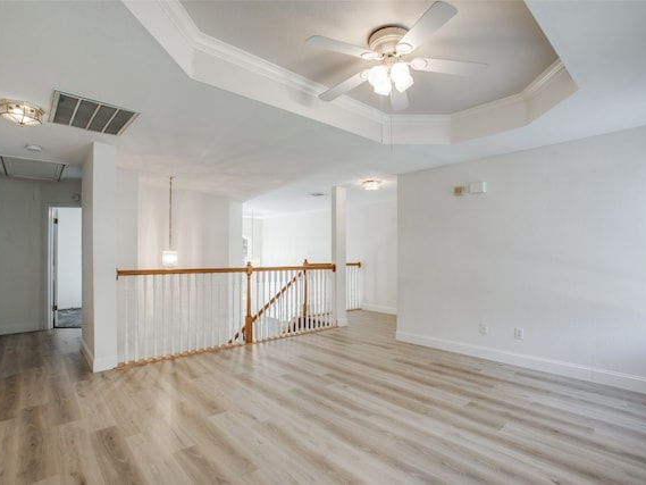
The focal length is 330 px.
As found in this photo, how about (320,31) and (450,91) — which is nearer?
(320,31)

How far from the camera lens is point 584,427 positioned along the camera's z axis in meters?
2.33

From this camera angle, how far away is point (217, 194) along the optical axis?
675cm

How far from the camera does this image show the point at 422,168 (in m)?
4.59

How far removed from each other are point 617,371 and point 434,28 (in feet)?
11.3

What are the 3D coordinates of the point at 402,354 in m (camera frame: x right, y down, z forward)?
(0.99, 1.39, 4.12)

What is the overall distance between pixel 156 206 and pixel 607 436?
6.46 meters

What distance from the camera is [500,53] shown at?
2.39 meters

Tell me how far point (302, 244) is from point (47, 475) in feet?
24.9

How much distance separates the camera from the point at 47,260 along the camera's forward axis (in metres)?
5.70

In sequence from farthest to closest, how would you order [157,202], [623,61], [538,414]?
[157,202] → [538,414] → [623,61]

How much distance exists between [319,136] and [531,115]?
1.94 m

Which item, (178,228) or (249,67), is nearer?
(249,67)

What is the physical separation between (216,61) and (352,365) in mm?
3144

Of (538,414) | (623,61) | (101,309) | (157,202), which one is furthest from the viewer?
(157,202)

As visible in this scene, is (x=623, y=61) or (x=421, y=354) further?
(x=421, y=354)

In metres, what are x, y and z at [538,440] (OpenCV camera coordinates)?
(1.43, 1.31, 2.18)

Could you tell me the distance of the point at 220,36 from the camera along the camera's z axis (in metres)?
2.26

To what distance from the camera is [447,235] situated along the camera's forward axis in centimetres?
438

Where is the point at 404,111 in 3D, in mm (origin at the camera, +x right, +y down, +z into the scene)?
(840, -1339, 3412)

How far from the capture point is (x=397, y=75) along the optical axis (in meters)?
2.18

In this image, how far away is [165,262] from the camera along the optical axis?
18.2 feet

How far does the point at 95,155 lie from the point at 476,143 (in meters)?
4.02
